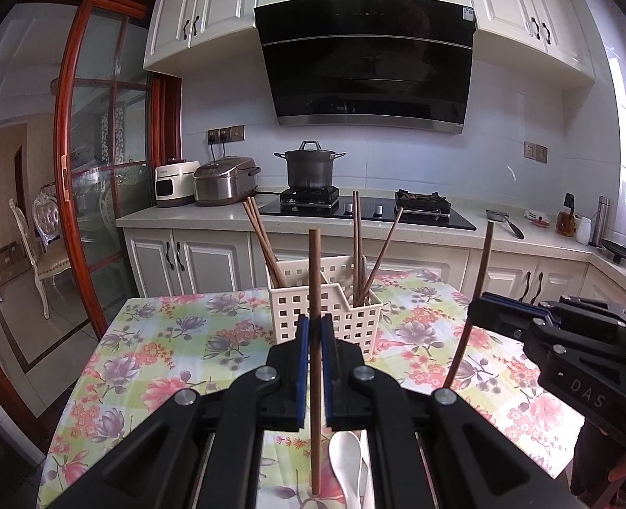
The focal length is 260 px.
> How far is the flowered tablecloth at x=167, y=353 from where the picture was taken? A rough figure will do.
About 15 in.
> At what distance from the camera does the lidded stockpot at x=309, y=165 appear? A rough figure will do.
About 39 in.
> delta depth the rice cooker at x=226, y=181 vs pixel x=261, y=396? A rough figure will do.
About 40 in.
> Is the distance from the camera to pixel x=329, y=132 smaller than the distance from the camera to the white spoon at x=344, y=463? Answer yes or no.
No.
> As seen in the photo, which lies farther from the camera: pixel x=246, y=375 or pixel x=93, y=240?
Pixel x=93, y=240.
